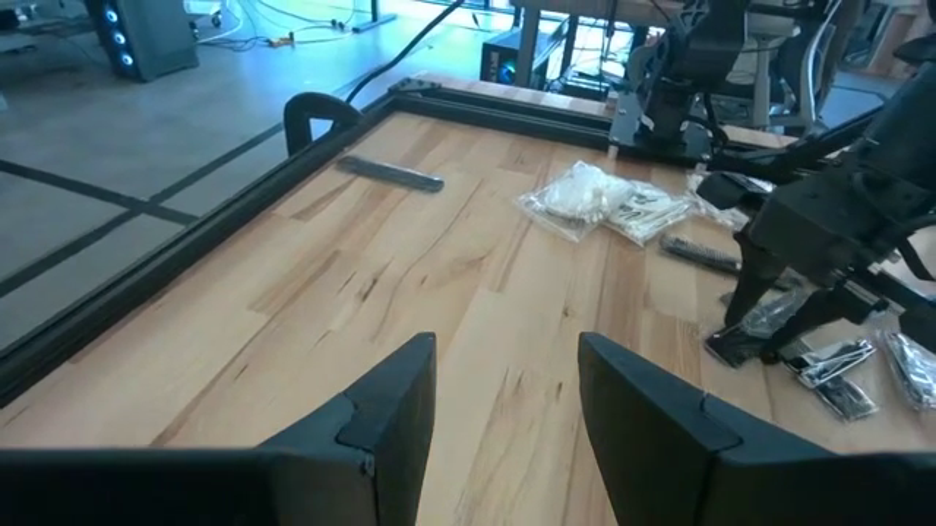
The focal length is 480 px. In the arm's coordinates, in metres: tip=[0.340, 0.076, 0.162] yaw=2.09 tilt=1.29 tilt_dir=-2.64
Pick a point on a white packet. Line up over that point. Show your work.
White packet: pixel (571, 205)
Going straight down, the gripper lands: below the image
Error right in the image ≈ 0.094 m
Error up in the image ≈ 0.336 m
Image right, in the arm's axes = (cos(yaw), sin(yaw)) = (cos(2.09), sin(2.09)) = (-0.496, 0.868)
Image up, in the arm's axes = (-sin(yaw), cos(yaw)) = (-0.868, -0.496)
Move = error right * image right + error up * image up = 0.094 * (-0.496, 0.868) + 0.336 * (-0.868, -0.496) = (-0.338, -0.085) m
New position = tip + move = (0.340, 0.076) + (-0.338, -0.085) = (0.002, -0.009) m
Distance to move = sqrt((-0.338)^2 + (-0.085)^2) = 0.349 m
Already lined up (within 0.02 m)? 0.349 >= 0.02, so no
